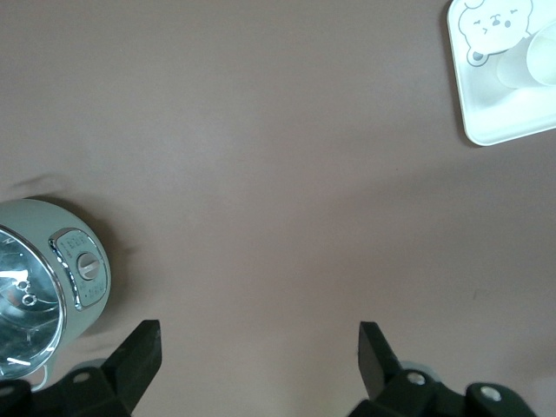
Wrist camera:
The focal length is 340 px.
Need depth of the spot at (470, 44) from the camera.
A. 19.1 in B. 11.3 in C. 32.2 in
A
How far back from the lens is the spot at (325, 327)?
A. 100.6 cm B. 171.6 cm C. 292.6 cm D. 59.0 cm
D
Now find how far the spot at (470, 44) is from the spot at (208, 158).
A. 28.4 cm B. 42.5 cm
B
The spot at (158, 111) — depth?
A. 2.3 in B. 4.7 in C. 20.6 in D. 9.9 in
C
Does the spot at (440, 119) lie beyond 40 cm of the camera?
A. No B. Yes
B
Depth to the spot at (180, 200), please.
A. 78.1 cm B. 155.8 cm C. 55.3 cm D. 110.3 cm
C
